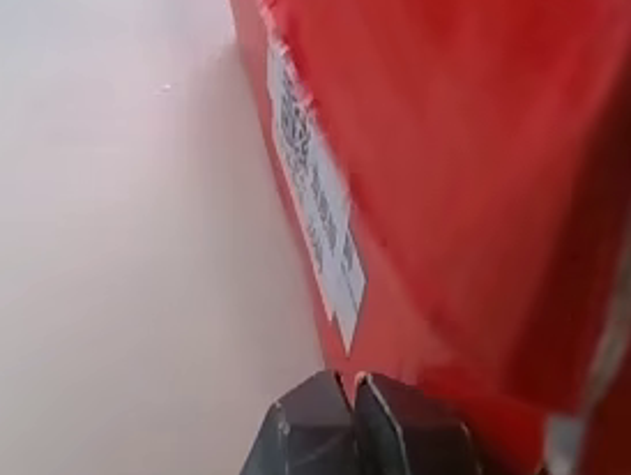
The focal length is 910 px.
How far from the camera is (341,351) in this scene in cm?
12.0

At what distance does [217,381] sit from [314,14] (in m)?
0.054

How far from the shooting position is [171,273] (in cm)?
14.3

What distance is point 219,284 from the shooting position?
0.142 m

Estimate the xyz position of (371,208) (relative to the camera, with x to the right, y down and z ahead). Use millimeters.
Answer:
(5, -3, 88)

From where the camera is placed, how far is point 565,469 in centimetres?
6.8

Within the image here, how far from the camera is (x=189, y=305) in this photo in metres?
0.139

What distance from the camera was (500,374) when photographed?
0.218 feet

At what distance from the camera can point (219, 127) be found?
0.544 ft

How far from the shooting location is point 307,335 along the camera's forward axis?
0.446ft

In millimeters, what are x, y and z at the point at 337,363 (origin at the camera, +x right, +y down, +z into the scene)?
(3, 17, 125)

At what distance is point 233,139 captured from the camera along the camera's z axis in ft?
0.539

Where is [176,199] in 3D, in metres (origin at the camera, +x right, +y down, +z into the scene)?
(-0.023, -0.006, 0.153)
